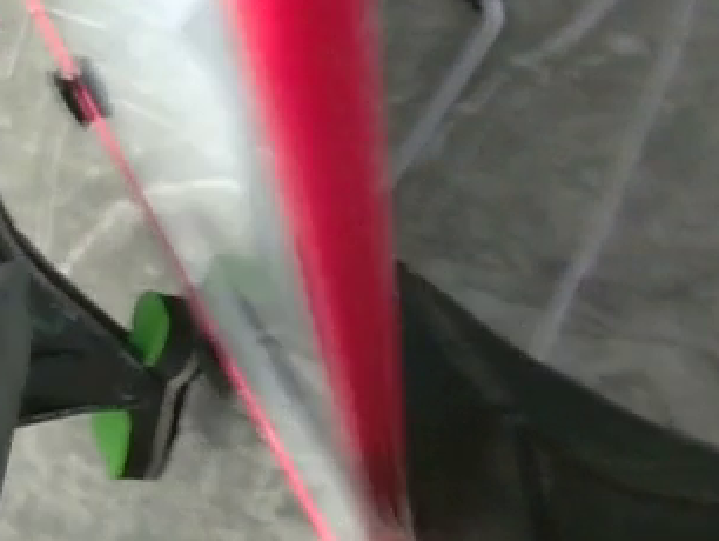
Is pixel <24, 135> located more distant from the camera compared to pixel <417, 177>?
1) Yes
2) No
1
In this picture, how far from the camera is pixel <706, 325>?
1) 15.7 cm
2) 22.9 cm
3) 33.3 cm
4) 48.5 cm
2
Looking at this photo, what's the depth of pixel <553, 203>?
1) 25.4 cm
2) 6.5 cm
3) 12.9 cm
1
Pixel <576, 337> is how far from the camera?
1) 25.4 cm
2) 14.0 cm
1
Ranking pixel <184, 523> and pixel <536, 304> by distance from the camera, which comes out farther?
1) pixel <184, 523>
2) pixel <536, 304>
1
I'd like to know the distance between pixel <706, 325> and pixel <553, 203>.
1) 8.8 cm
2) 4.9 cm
2
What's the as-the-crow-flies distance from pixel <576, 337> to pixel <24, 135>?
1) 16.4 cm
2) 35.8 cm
2
